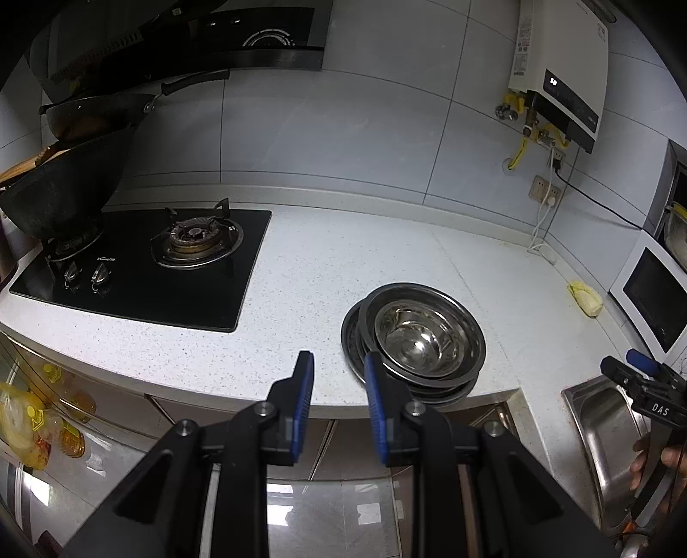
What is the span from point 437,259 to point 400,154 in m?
0.299

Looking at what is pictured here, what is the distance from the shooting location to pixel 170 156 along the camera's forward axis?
1.844 ft

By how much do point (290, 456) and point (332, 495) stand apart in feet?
3.323

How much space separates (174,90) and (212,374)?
59.7cm

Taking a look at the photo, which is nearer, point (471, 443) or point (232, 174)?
point (471, 443)

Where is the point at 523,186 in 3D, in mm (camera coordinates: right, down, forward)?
(610, -345, 679)

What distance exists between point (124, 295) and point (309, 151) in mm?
538

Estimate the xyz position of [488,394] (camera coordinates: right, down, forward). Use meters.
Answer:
(0.216, 0.153, 0.320)

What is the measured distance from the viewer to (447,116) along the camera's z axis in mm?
555

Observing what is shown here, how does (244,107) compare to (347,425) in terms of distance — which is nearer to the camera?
(347,425)

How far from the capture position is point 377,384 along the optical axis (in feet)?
0.305

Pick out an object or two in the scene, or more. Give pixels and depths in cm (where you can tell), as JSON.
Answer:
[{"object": "black gas hob", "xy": [142, 266], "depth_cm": 39.8}, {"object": "water heater", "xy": [558, 86]}, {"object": "white speckled counter", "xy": [344, 266], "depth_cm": 50.0}, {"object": "dark wok", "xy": [56, 193]}]

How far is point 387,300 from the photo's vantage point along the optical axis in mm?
369

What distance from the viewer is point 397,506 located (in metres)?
0.746

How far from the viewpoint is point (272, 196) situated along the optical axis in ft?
2.187

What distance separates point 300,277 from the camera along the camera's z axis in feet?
1.494

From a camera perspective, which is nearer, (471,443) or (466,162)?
(471,443)

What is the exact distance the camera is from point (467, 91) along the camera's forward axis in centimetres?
49.9
